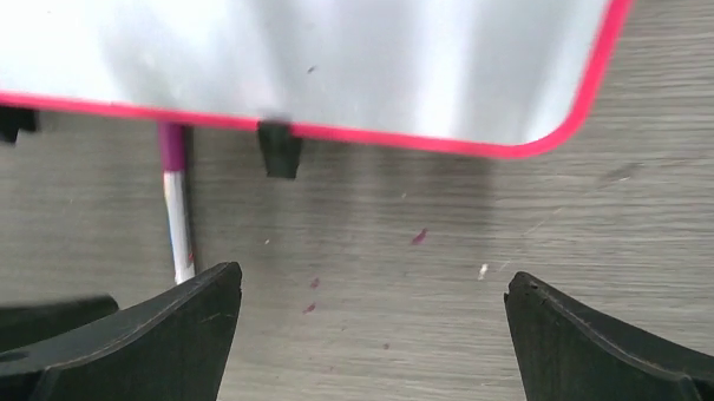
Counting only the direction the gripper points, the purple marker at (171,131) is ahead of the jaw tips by 9.6 centimetres.
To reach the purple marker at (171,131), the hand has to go left.
